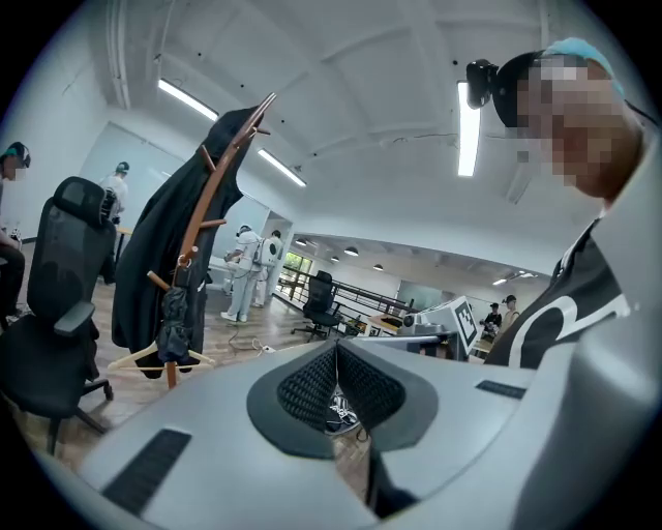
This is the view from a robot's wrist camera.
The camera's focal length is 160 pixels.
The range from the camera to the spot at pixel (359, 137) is 2449 mm.
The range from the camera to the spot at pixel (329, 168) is 3460 mm.
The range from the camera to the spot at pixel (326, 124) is 2363 mm.
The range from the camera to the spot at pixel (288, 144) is 2947 mm.
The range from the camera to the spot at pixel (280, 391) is 53 mm.
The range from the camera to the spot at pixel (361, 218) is 3559 mm.
